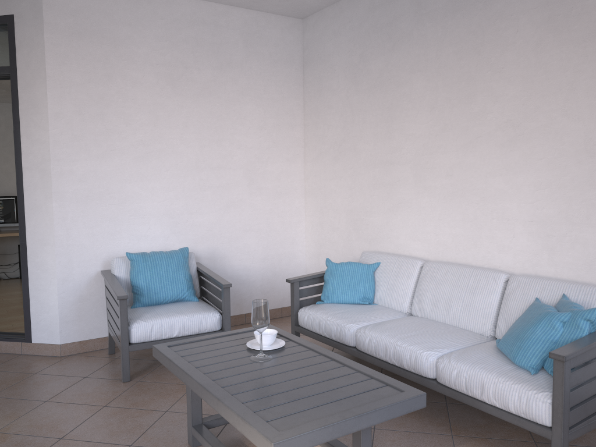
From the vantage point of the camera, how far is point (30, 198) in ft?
12.9

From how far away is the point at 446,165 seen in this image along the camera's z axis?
363cm

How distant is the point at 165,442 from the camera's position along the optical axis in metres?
2.65

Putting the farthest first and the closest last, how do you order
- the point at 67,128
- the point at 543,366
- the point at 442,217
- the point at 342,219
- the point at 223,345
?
the point at 342,219 > the point at 67,128 > the point at 442,217 > the point at 223,345 > the point at 543,366

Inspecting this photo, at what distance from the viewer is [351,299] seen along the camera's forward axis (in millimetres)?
3806

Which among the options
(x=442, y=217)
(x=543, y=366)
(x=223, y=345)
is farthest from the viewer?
(x=442, y=217)

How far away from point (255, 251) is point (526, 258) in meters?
2.49

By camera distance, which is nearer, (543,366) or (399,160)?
(543,366)

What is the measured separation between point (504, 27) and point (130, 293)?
3.18 meters

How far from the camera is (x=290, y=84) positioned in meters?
4.98

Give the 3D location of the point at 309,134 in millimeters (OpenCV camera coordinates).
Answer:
(116, -862, 5011)

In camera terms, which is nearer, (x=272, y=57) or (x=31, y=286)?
(x=31, y=286)

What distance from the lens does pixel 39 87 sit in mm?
3851

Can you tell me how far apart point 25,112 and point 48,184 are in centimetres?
57

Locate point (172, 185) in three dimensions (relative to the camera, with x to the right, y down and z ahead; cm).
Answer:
(-107, -32, 440)

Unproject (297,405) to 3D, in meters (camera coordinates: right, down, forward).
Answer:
(0.00, 0.70, 1.97)

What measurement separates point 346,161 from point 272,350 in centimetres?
234

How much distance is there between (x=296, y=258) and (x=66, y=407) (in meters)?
2.58

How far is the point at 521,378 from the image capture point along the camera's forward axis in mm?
2382

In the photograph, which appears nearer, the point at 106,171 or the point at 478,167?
the point at 478,167

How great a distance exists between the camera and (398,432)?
2719 millimetres

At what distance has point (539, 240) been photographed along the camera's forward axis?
3.07 m

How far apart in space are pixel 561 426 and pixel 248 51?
385 centimetres
